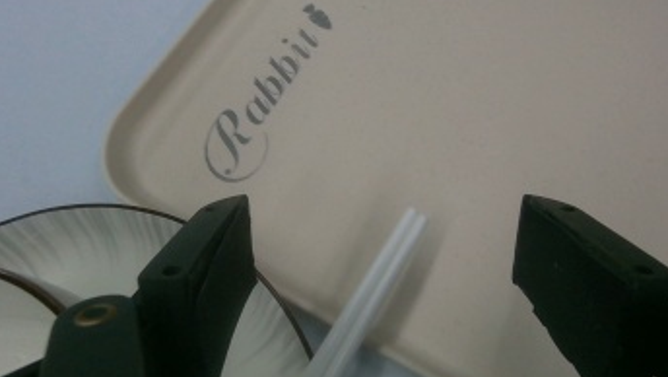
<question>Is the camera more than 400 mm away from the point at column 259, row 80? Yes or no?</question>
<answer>no</answer>
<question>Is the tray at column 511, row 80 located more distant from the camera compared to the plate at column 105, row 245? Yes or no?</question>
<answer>yes</answer>
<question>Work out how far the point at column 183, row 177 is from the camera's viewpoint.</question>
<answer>187 mm</answer>
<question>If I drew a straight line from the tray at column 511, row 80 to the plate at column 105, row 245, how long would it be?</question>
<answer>185 mm</answer>
